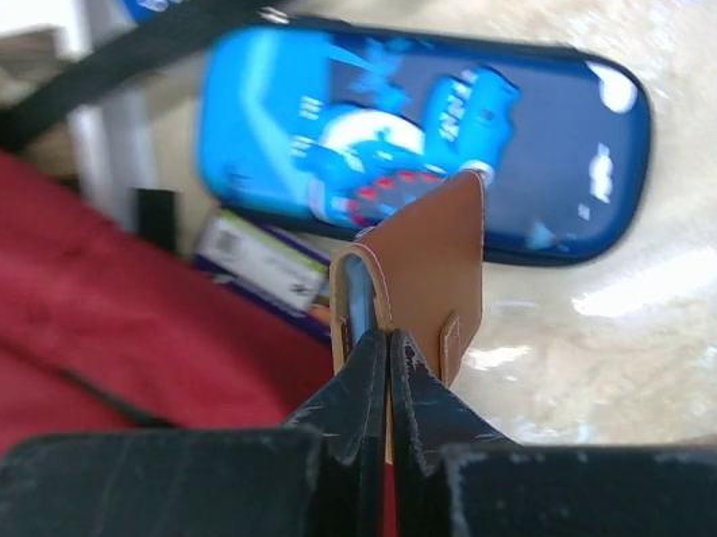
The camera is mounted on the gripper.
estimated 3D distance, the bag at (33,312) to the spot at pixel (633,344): 28 cm
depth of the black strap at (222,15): 27 cm
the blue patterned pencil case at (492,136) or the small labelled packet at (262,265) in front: the blue patterned pencil case
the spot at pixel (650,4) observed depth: 26 cm
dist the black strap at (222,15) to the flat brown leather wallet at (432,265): 19 cm
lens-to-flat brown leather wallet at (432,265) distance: 17 cm
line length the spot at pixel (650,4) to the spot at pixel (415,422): 27 cm
